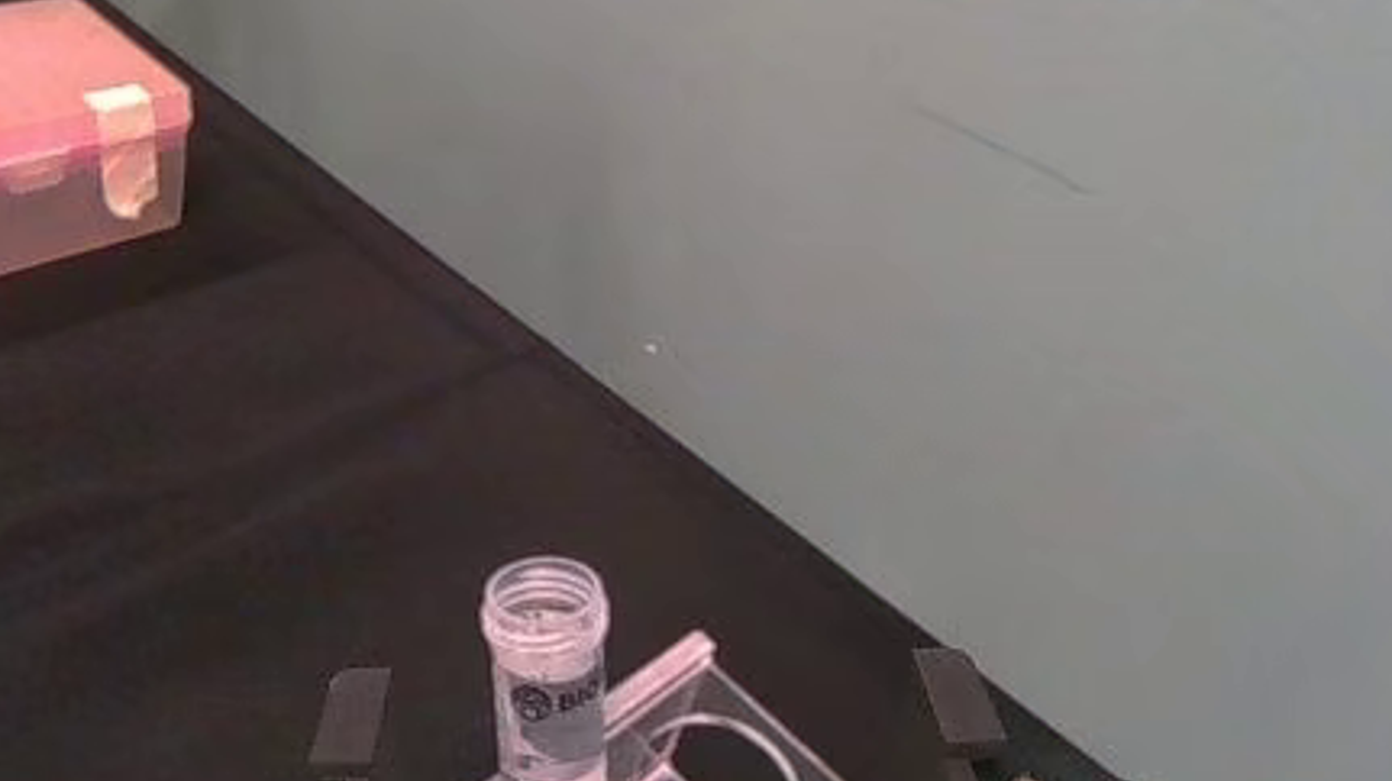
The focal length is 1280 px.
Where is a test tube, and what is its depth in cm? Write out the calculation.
Position in the image: (547, 601)
Edge pixels: (500, 768), (604, 767)
Apparent size = √((604 − 500)² + (768 − 767)²) = 104 px
True size ≈ 1.5 cm
Distance from the camera = focal length × true size / apparent size = 1280 × 1.5 / 104 = 18.5 cm
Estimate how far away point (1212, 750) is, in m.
0.710
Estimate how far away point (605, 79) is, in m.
0.856
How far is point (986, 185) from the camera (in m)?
0.691
